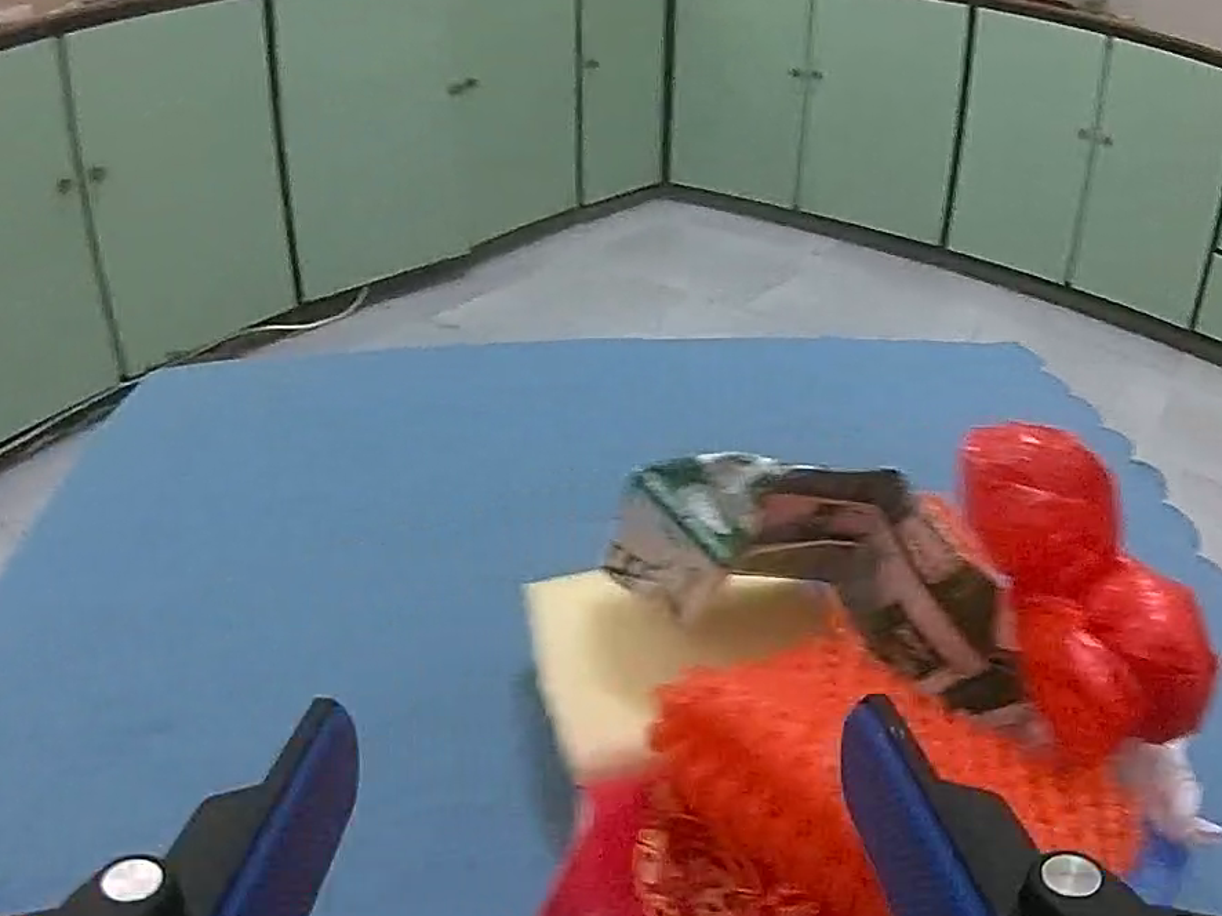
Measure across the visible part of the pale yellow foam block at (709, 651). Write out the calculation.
Actual size ≈ 8.4 cm
Edges: (539, 686), (819, 630)
Apparent size = √((819 − 539)² + (686 − 630)²) = 286 px
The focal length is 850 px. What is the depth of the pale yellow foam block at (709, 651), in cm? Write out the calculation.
Distance from the camera = focal length × actual size / apparent size = 850 × 8.4 / 286 = 25.0 cm
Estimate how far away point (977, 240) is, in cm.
195.1
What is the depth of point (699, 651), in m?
0.24
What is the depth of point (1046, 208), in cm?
179.2
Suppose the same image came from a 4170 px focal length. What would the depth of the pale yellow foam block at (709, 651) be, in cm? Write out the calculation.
Distance from the camera = focal length × actual size / apparent size = 4170 × 8.4 / 286 = 122.5 cm
